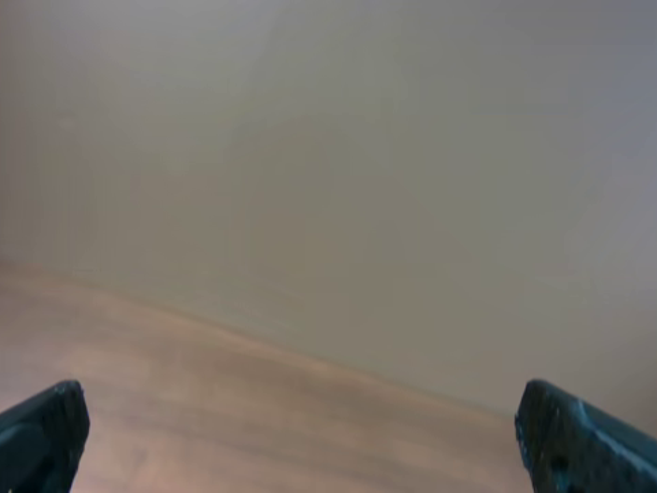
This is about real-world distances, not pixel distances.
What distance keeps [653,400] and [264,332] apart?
0.668 metres

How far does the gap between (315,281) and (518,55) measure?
0.423m

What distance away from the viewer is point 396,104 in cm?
61.6

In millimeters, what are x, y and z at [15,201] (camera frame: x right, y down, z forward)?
(-478, -68, 649)

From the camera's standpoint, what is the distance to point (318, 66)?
0.599 m

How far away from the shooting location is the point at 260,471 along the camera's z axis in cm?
47.9

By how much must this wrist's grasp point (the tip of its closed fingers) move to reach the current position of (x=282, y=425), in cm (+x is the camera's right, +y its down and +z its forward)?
(-5.3, 19.3, 46.5)

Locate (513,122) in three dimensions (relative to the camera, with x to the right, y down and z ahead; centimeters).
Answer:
(25.6, -17.2, 62.6)

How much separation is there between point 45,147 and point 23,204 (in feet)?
0.328

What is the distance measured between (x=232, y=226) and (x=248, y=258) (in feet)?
0.182

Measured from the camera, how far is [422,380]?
0.755 meters

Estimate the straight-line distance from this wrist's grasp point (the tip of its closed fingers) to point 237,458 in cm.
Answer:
44.8

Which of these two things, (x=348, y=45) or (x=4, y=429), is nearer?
(x=4, y=429)

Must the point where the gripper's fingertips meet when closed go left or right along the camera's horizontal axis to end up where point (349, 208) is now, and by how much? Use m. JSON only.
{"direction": "right", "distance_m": 0.036}

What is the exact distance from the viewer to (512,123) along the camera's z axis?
62.7cm

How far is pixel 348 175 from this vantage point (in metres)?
0.645

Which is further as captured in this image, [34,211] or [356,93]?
[34,211]

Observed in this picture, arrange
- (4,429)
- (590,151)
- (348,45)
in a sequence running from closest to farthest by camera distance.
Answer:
(4,429) → (348,45) → (590,151)

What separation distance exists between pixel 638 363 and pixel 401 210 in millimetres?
480

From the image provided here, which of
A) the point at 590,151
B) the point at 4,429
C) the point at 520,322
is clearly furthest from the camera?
the point at 520,322

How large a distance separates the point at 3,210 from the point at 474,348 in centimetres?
77.6

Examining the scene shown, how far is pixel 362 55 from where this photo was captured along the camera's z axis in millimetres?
596

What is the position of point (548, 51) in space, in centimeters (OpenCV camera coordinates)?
(29.0, -25.8, 59.8)

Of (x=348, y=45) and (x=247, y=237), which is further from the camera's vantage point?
(x=247, y=237)

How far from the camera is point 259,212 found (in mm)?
662

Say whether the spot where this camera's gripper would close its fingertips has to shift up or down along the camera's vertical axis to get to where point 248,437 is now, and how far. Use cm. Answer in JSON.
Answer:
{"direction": "down", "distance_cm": 19.2}

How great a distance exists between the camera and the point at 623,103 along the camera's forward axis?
0.621 metres
